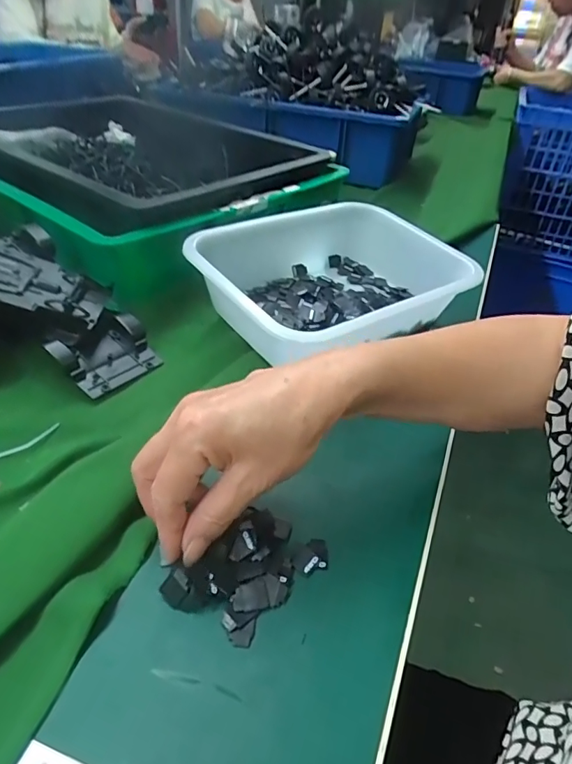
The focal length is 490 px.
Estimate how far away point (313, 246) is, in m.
0.43
